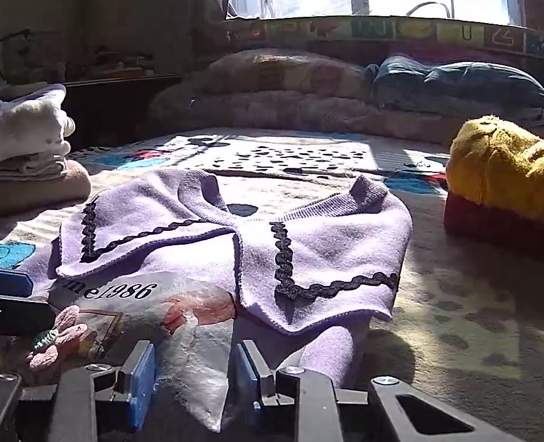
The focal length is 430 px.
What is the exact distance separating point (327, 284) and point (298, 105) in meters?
1.167

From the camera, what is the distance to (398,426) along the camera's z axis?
0.231 feet

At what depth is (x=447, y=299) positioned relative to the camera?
29.3 centimetres

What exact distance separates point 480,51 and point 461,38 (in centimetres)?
8.8

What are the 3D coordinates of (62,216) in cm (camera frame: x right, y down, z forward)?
(-25.3, -0.9, 48.1)

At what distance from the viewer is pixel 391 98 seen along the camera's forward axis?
1.182 m

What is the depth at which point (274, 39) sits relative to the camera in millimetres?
1681

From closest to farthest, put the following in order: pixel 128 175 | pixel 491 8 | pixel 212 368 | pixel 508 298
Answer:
pixel 212 368
pixel 508 298
pixel 128 175
pixel 491 8

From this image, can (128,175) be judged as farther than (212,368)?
Yes

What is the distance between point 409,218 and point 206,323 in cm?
16.6

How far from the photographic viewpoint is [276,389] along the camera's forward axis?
100 millimetres

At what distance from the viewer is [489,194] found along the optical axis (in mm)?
360

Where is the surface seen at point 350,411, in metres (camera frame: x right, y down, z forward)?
(0.018, 0.041, 0.087)

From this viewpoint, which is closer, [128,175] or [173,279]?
[173,279]

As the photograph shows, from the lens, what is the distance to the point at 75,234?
0.253m

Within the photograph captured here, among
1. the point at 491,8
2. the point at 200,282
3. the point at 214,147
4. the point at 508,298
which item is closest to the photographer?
the point at 200,282

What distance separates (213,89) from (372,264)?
140.1 centimetres

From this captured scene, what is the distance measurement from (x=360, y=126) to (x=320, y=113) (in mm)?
131

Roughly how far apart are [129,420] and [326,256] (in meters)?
0.152

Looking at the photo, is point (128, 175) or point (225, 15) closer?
point (128, 175)

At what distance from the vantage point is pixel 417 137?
1.128 m

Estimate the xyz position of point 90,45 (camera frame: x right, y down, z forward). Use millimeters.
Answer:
(-962, -995, 2100)

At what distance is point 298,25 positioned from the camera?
164.3 centimetres
